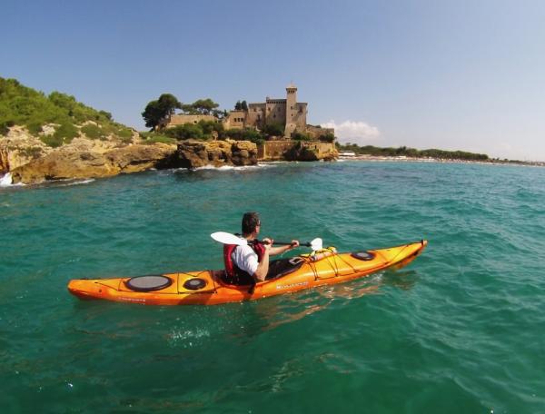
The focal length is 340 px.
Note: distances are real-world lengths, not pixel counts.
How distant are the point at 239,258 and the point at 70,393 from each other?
101 inches

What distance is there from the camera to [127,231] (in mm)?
9875

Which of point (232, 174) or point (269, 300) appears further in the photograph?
point (232, 174)

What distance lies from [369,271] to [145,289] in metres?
3.91

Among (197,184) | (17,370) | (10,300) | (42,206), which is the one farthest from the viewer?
(197,184)

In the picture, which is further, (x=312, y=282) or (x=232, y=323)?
(x=312, y=282)

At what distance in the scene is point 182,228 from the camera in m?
10.2

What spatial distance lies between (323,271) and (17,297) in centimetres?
511

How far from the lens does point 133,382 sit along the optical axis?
3521 mm

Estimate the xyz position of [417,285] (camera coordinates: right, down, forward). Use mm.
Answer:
(2597, 1408, 6031)

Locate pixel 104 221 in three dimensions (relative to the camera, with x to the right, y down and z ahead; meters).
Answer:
(-5.55, 0.49, 11.09)

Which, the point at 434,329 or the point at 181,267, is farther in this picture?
the point at 181,267

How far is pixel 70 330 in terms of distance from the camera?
15.0 feet

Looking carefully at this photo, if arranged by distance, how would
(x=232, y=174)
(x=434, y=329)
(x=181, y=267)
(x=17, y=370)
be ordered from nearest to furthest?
(x=17, y=370) → (x=434, y=329) → (x=181, y=267) → (x=232, y=174)

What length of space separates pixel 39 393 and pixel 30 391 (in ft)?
0.37

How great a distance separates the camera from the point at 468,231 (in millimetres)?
9562

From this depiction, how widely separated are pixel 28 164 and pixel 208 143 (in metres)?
15.8

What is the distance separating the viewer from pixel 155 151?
32406mm

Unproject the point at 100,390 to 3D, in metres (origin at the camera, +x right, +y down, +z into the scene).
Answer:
(-1.75, 1.86, 3.41)

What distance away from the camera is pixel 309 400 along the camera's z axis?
3.31m

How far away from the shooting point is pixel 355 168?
37219 mm

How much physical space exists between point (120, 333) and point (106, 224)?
281 inches

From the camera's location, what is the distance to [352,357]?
13.1 ft
